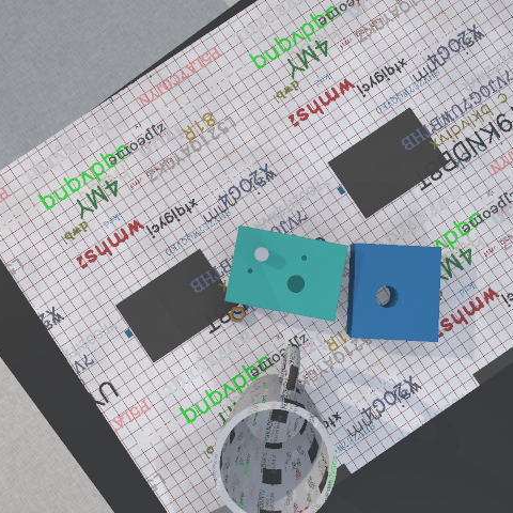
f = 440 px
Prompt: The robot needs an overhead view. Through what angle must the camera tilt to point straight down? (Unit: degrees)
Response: 3

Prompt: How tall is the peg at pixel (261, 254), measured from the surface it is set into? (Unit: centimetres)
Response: 0.9

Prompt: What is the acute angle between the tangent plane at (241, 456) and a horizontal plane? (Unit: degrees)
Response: 85

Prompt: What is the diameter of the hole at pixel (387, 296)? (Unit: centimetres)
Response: 1.8

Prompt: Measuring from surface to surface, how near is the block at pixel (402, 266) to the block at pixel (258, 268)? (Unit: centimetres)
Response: 0.7

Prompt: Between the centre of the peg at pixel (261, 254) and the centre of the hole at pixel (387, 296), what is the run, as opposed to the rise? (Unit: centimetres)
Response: 10.9

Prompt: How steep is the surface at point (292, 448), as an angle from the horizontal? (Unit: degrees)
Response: 84

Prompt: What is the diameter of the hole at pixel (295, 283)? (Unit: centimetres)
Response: 1.4

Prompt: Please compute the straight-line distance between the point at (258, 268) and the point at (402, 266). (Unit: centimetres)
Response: 11.9

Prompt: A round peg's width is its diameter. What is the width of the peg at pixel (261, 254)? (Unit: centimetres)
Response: 1.1

